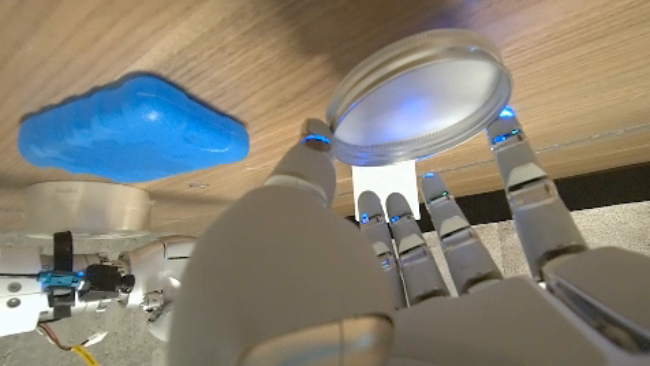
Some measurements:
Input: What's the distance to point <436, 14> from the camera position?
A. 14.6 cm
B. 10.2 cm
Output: A. 14.6 cm
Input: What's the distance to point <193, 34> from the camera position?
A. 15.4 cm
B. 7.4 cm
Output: A. 15.4 cm
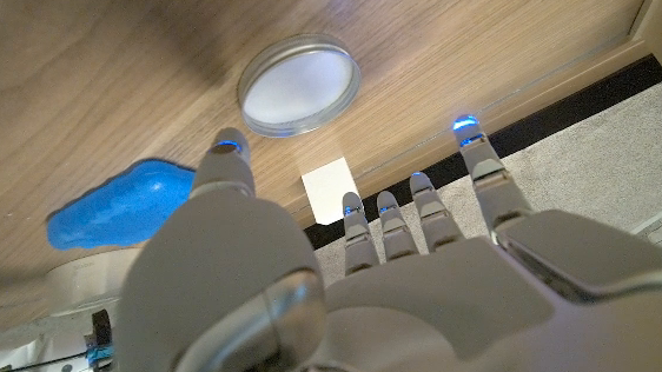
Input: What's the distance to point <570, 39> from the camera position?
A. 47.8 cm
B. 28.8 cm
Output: B. 28.8 cm
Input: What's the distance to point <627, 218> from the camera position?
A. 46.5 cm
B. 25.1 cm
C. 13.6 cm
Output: A. 46.5 cm
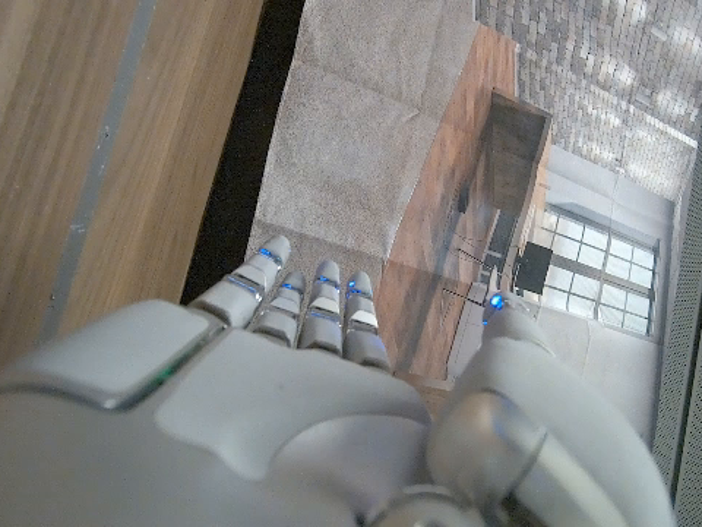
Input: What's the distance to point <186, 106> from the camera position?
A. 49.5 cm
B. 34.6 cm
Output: B. 34.6 cm
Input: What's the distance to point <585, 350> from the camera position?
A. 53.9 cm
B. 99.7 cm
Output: A. 53.9 cm
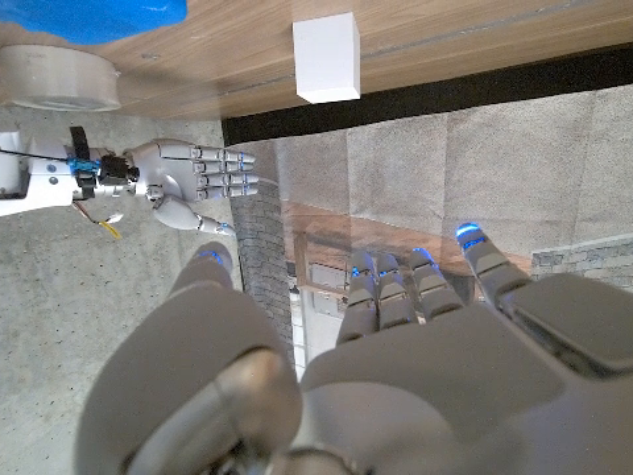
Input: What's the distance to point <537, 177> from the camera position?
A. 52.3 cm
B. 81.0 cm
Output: A. 52.3 cm
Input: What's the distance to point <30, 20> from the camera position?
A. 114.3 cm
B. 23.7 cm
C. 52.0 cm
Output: B. 23.7 cm
